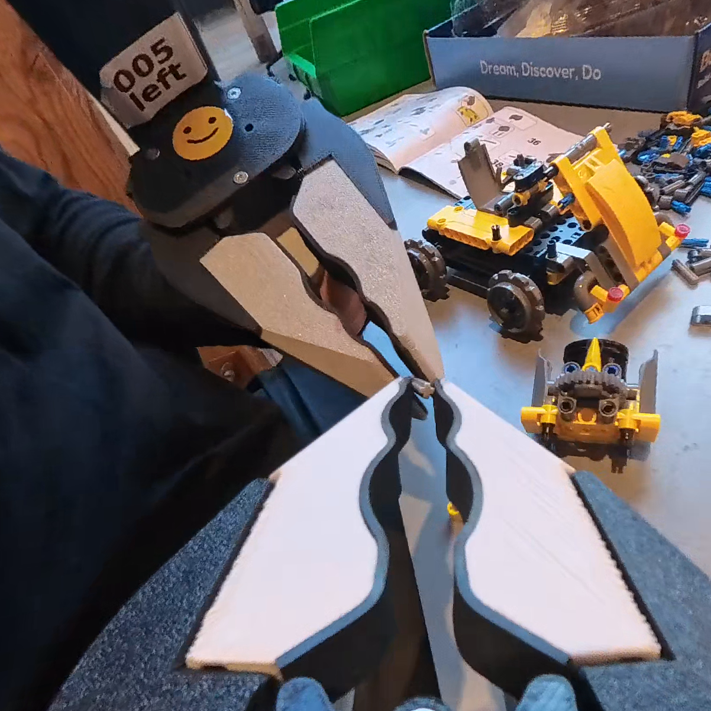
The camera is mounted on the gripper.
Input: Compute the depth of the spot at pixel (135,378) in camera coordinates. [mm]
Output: Looks like 284 millimetres.
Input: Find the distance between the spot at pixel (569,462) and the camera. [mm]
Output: It's roughly 207 millimetres from the lens.
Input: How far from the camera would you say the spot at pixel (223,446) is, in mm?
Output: 259 millimetres or so.
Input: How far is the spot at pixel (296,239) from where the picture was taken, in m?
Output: Roughly 0.217 metres.
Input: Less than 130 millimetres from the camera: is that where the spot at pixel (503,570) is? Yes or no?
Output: Yes
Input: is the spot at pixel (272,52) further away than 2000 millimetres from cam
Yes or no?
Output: Yes
